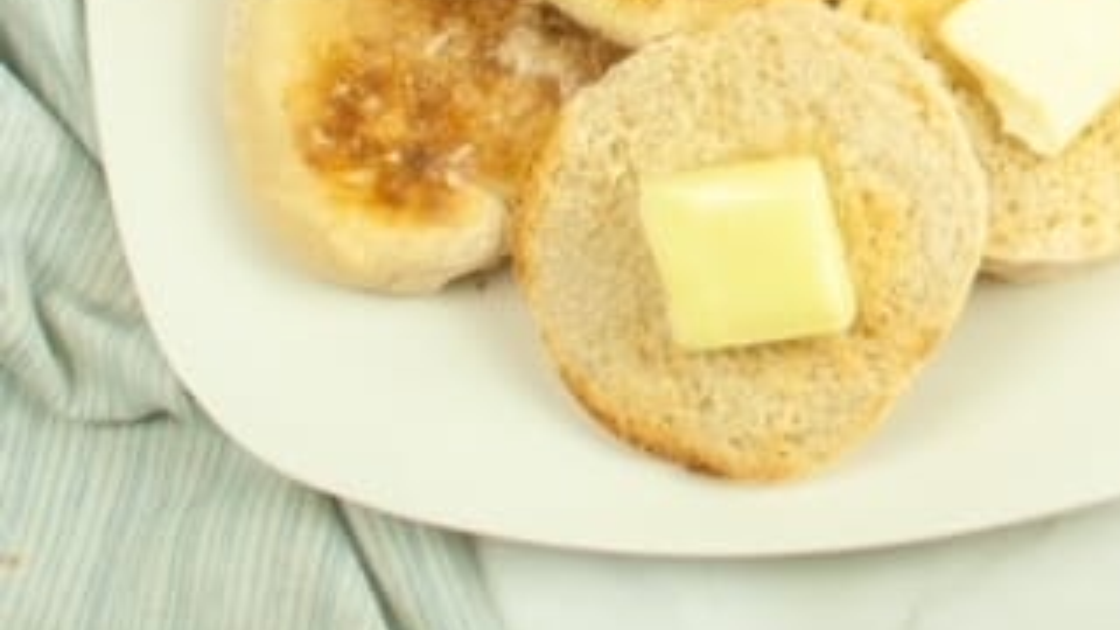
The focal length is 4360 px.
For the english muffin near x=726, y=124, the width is 9.2 centimeters.
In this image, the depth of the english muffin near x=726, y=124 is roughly 83.0 centimeters.
